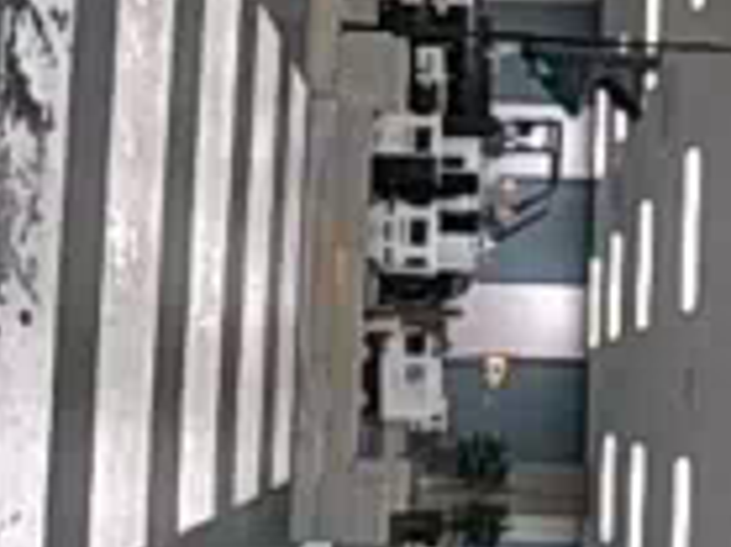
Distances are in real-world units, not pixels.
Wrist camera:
Q: Please give distance of pixel <712, 139> from pixel <418, 97>.
A: ~2.4 meters
Q: For pixel <354, 270> and pixel <454, 244>, whose distance to the camera is larger?
A: Pixel <454, 244>
Q: depth from camera for pixel <712, 139>
A: ~8.0 meters
Q: Find how much deeper pixel <418, 97> is than pixel <302, 176> in this image.
A: ~2.9 meters
Q: Find the distance between pixel <212, 223> and the camera.
A: ~4.3 meters
Q: What's the depth to pixel <76, 76>?
A: ~2.9 meters
